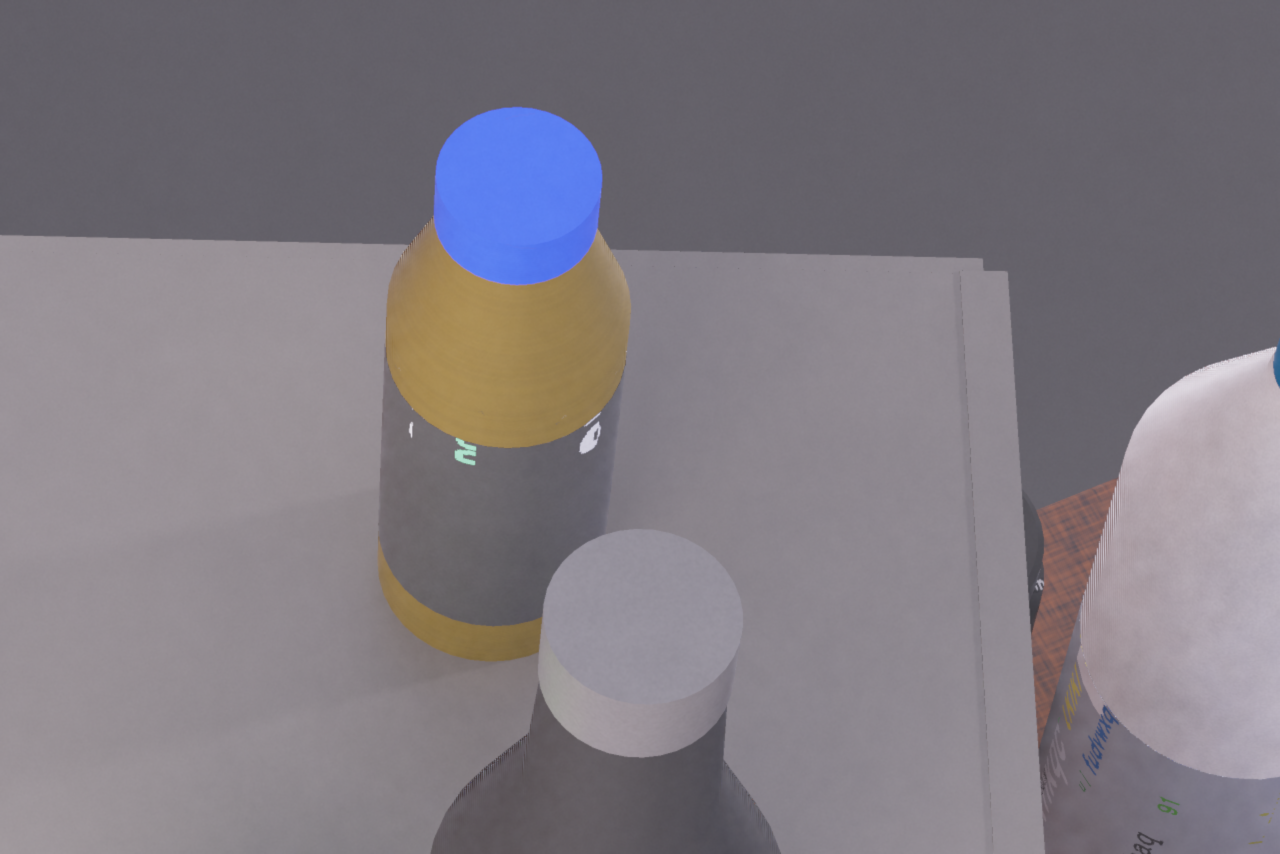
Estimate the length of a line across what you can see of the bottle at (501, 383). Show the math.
True span ≈ 4.5 cm
Opposite edges: (384, 374), (621, 394)
Span in the image = √((621 − 384)² + (394 − 374)²) = 238 px
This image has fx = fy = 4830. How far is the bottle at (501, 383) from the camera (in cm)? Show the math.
Depth = focal length × true span ÷ span in the image = 4830 × 4.5 ÷ 238 = 91.3 cm
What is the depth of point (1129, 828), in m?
1.359
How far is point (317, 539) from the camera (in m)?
0.991
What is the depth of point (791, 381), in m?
1.018
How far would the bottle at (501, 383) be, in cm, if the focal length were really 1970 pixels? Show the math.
Depth = focal length × true span ÷ span in the image = 1970 × 4.5 ÷ 238 = 37.2 cm
